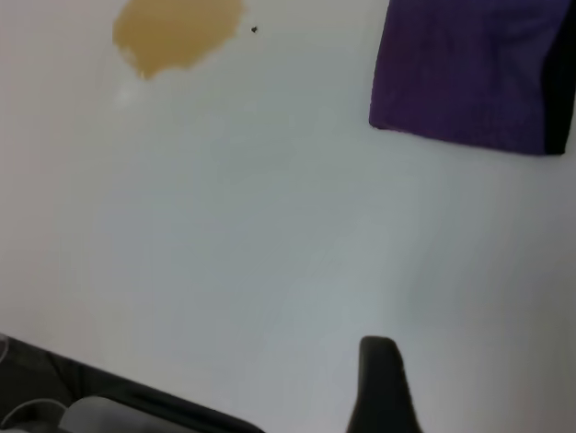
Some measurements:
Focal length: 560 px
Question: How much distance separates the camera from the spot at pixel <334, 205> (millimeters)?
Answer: It's roughly 344 mm from the lens.

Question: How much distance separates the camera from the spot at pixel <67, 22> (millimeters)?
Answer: It's roughly 399 mm from the lens.

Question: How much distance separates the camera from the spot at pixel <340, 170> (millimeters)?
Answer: It's roughly 345 mm from the lens.

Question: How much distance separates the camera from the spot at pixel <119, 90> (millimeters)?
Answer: It's roughly 385 mm from the lens.

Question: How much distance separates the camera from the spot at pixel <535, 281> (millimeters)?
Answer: It's roughly 314 mm from the lens.

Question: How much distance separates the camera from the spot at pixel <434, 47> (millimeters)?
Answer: It's roughly 332 mm from the lens.

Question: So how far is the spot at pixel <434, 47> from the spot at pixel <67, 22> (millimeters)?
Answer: Straight line: 253 mm.

